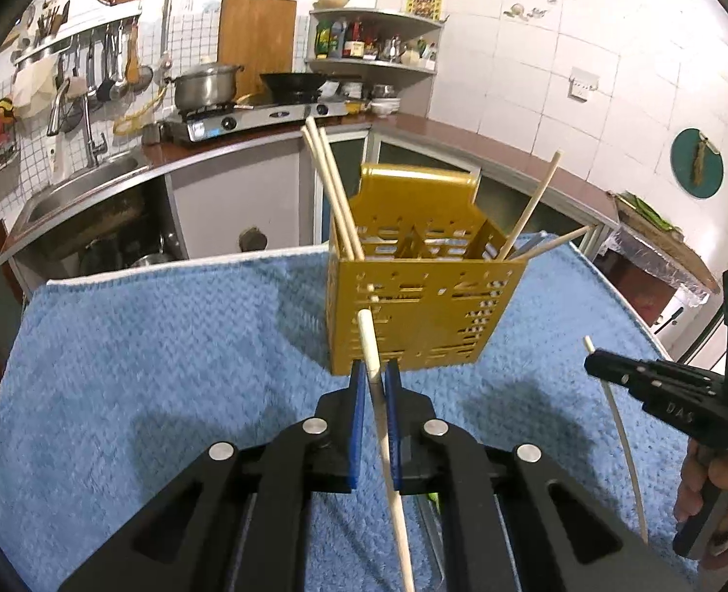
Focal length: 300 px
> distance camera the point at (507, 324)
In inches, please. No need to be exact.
The point at (507, 324) lies at roughly 14 in from the camera.
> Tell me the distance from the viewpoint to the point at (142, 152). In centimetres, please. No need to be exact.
From where the picture was taken, the point at (142, 152) is about 81 cm away.
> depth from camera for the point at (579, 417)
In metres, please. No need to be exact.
Along the camera's viewing axis, the point at (579, 417) is 0.25 m out.
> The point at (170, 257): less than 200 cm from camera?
Yes.
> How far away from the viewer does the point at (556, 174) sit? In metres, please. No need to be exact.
The z-distance from the camera to the point at (556, 174) is 1.04 m.
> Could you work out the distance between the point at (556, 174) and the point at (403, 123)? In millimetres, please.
The point at (556, 174) and the point at (403, 123) sit about 764 mm from each other.
